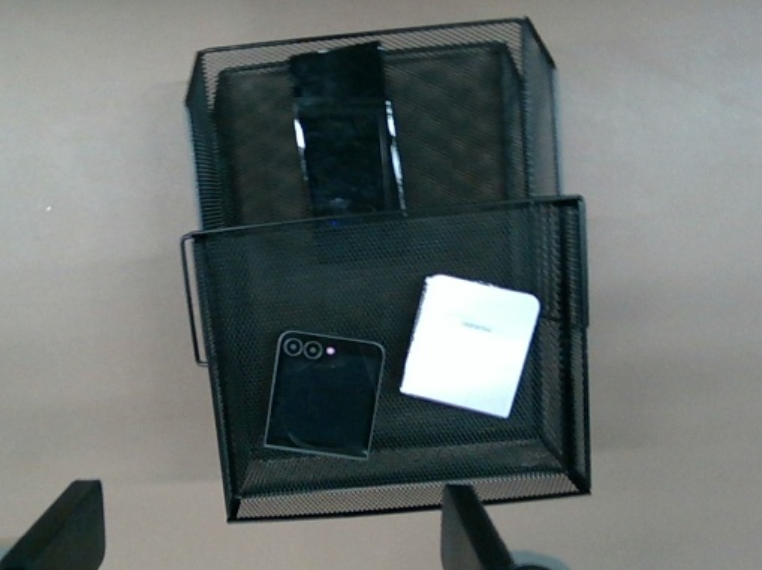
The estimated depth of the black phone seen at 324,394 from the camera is 38.8 cm.
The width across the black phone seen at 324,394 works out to 6.9 cm.
